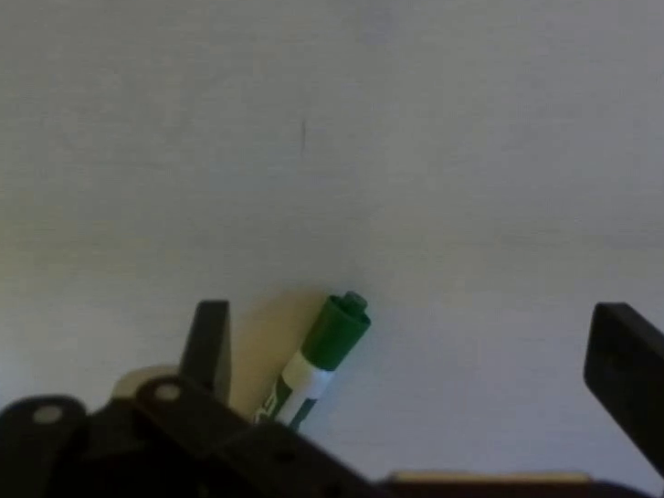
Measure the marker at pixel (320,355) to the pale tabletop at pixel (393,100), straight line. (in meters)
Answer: 0.096 meters
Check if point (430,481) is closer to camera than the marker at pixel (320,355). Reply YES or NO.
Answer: YES
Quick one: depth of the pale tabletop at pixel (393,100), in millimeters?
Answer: 234 millimeters
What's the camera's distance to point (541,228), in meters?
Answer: 0.253 meters
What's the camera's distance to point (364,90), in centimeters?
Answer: 23.3 centimeters
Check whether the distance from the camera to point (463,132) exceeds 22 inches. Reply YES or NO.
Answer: NO
